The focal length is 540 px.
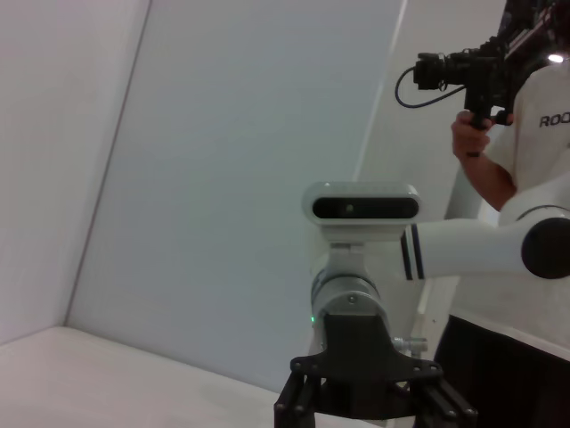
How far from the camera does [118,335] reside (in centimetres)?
89.2

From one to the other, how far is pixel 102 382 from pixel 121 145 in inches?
14.32

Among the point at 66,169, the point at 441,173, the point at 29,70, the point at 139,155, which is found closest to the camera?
the point at 29,70

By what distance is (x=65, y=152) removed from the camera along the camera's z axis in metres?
0.75

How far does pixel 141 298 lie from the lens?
0.89 meters

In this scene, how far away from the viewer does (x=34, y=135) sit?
2.204 feet

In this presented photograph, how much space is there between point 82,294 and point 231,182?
12.16 inches

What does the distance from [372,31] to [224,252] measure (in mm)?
412

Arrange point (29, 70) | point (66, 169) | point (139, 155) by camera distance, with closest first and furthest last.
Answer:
point (29, 70), point (66, 169), point (139, 155)

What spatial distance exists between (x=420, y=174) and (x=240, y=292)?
3.542 ft

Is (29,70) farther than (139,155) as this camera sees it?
No

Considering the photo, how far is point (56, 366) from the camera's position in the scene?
0.73 metres

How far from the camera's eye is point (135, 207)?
0.88m

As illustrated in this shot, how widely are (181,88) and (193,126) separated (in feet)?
0.20

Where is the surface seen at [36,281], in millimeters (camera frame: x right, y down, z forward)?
(-346, 92, 782)

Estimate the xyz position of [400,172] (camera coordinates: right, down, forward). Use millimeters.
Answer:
(397, -145, 1781)

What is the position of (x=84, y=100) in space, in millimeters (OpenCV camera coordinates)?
(-269, -161, 755)

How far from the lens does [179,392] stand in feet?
2.48

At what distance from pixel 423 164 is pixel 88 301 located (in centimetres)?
122.0

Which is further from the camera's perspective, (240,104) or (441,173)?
(441,173)

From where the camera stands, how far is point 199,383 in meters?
0.81

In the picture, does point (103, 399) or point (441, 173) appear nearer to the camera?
point (103, 399)

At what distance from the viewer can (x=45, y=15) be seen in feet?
2.06
